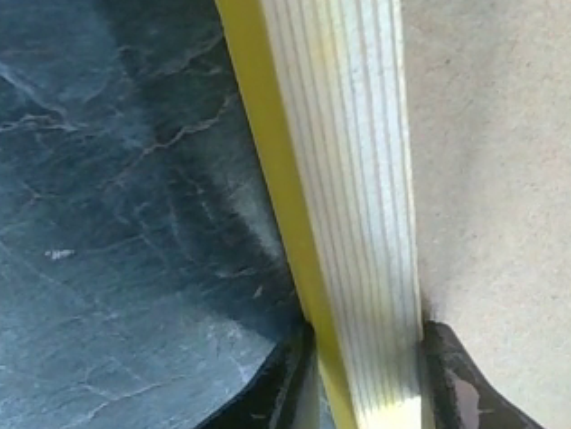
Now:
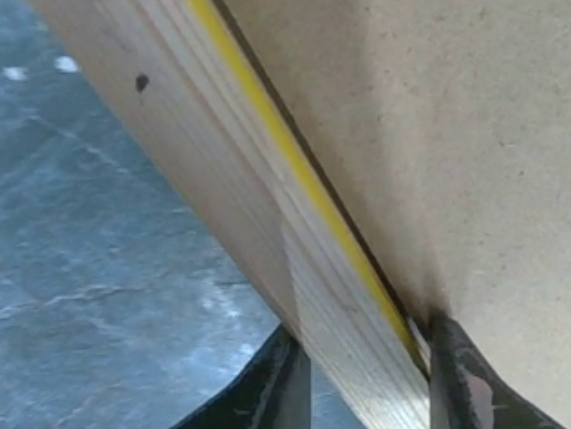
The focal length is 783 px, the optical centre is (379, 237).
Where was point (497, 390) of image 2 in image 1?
on the gripper
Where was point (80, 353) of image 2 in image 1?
out of view
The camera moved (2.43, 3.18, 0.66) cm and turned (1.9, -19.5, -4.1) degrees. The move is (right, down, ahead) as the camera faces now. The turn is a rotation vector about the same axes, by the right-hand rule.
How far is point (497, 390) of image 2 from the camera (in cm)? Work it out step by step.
Same point in image 1: it moves with the camera, so can't triangulate
Depth ≈ 10.5 cm
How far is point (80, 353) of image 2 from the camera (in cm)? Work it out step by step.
Same point in image 1: out of view, so can't triangulate
Depth ≈ 15.0 cm
